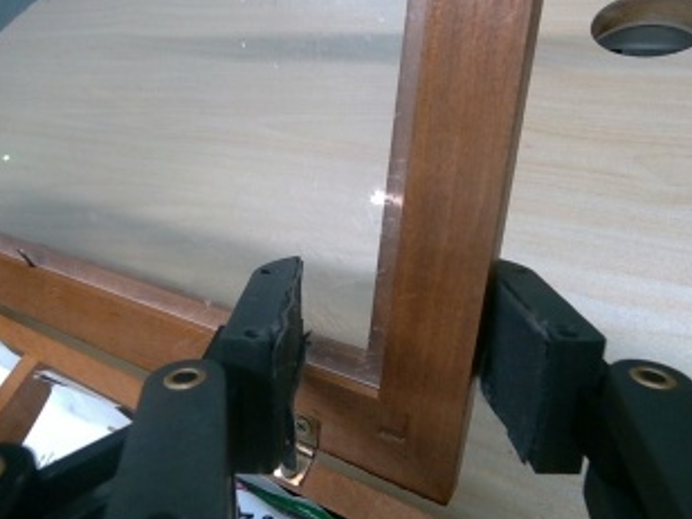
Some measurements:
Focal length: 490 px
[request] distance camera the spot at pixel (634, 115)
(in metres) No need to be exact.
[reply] 0.20 m from the camera.
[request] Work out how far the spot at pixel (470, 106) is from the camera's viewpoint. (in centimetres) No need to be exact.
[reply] It's 8 cm away.
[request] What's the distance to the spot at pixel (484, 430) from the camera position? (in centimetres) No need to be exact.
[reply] Around 15 cm.
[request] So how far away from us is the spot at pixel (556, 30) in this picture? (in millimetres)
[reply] 239 mm.
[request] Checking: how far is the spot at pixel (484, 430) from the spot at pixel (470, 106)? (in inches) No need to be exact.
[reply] It's about 4 in.
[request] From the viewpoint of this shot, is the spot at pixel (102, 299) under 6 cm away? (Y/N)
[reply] N
